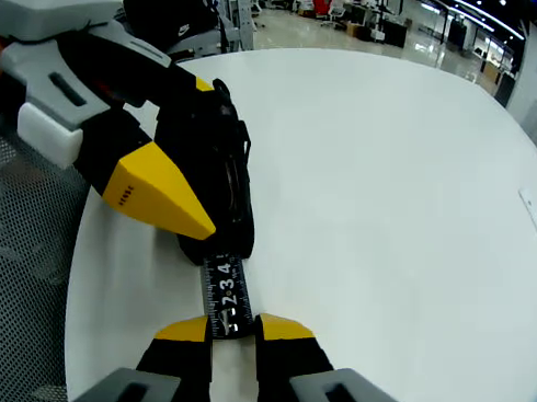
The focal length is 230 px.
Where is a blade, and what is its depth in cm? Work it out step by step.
Location: (225, 288)
Edges: (205, 301), (247, 292)
Span in pixels = √((247 - 205)² + (301 - 292)²) = 43 px
Physical span ≈ 2.3 cm
Distance = focal length × physical span / span in pixels = 230 × 2.3 / 43 = 12.3 cm
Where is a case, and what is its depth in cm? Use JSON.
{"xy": [223, 188], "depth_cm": 10.9}
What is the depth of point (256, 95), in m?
0.269
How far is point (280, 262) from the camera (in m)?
0.143
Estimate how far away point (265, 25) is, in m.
3.305
